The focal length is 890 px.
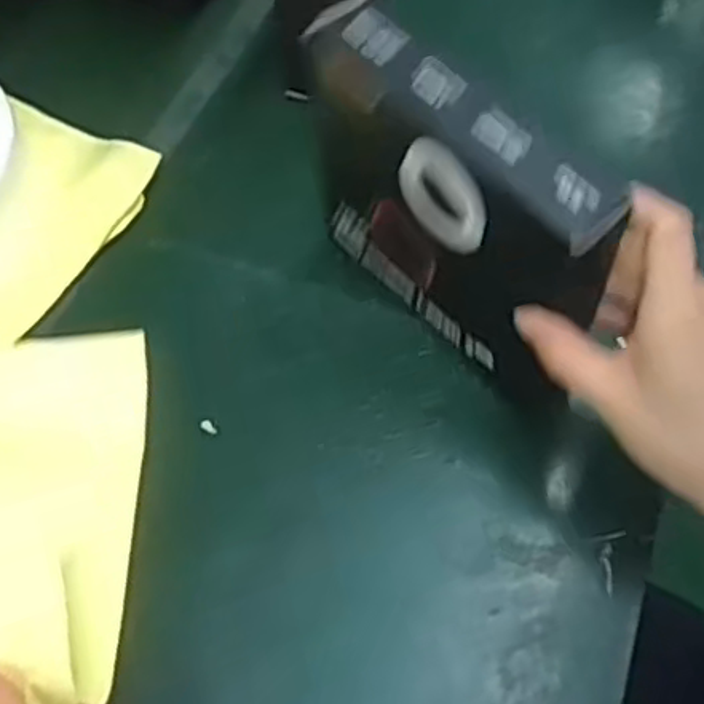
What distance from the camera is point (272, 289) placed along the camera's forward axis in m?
0.490

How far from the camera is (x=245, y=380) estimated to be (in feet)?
1.551

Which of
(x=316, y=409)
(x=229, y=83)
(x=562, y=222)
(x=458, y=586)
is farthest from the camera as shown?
(x=229, y=83)

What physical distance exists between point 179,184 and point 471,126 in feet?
0.778

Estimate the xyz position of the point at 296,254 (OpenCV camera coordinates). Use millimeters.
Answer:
(-29, -56, 496)

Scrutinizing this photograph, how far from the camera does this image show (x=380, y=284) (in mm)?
477

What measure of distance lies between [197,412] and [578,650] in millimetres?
212

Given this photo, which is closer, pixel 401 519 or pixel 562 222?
pixel 562 222

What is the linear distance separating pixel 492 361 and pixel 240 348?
0.133 m

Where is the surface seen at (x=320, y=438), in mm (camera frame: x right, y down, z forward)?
(-13, 40, 456)

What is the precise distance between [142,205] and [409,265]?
0.160 metres

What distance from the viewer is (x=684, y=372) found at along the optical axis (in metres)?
0.329

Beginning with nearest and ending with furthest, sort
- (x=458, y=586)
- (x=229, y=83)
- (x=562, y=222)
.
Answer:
(x=562, y=222) < (x=458, y=586) < (x=229, y=83)

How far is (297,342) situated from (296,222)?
0.238 ft

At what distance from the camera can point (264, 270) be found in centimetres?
49.5

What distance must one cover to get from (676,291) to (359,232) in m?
0.189

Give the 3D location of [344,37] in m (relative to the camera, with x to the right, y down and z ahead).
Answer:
(-0.003, -0.133, 0.366)

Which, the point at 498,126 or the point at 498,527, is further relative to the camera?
the point at 498,527

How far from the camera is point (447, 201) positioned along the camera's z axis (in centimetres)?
37.1

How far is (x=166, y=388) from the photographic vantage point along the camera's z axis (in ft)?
1.547

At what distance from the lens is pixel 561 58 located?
574 mm

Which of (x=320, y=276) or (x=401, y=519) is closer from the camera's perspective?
(x=401, y=519)

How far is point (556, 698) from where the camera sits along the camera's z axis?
0.389m
